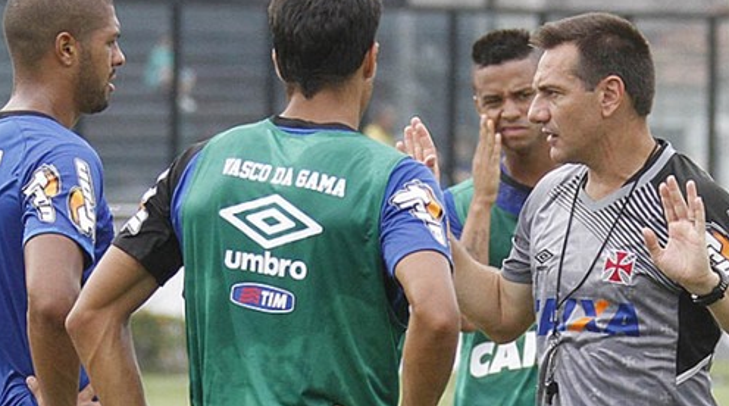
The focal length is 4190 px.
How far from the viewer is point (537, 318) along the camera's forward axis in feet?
39.5

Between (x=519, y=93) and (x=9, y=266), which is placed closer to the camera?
(x=9, y=266)

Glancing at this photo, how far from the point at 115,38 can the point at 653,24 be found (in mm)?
37827

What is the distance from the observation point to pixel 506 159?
1527cm

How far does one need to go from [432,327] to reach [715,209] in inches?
75.5

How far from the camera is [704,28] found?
49592 millimetres

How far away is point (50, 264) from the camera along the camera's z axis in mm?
10837

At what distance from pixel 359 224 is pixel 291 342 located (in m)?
0.34

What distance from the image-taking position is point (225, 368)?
10054 mm

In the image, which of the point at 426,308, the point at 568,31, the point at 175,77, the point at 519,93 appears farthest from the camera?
the point at 175,77

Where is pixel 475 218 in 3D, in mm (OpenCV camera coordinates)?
(371, 52, 14030)

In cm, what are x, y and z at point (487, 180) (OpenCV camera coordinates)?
(41, -8, 1397)

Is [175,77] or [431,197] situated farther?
[175,77]

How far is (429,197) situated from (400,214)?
135 millimetres

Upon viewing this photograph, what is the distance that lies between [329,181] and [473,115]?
36.5m

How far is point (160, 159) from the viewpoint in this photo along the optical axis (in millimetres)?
46539

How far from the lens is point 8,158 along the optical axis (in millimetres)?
11261

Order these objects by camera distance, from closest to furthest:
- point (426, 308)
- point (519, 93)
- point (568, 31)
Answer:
point (426, 308) < point (568, 31) < point (519, 93)

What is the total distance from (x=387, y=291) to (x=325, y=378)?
0.27 metres

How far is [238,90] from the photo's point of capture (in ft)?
154

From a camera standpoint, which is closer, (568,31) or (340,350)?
(340,350)

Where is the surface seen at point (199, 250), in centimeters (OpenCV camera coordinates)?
(-40, 11, 1009)

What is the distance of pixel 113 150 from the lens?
4688cm
